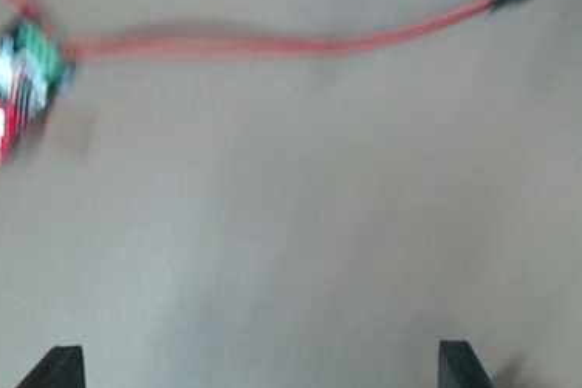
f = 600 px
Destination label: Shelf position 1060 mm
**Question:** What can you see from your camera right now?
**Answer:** I see a blurry view of a plain greyish surface with a red cable across the top, a small colourful object that looks like electronics at the upper left, and two dark gripper tips at the bottom.

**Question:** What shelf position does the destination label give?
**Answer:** The label gives a shelf position of 1060 mm.

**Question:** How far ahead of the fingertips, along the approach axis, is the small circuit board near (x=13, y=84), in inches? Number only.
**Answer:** 4.4

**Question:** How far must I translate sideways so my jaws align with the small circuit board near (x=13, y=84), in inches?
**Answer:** left by 4.7

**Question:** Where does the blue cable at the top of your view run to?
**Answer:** That cable is red, not blue.

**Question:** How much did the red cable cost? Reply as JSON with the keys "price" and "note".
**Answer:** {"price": null, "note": "The photo doesn't show what the cable cost, so I can't tell."}

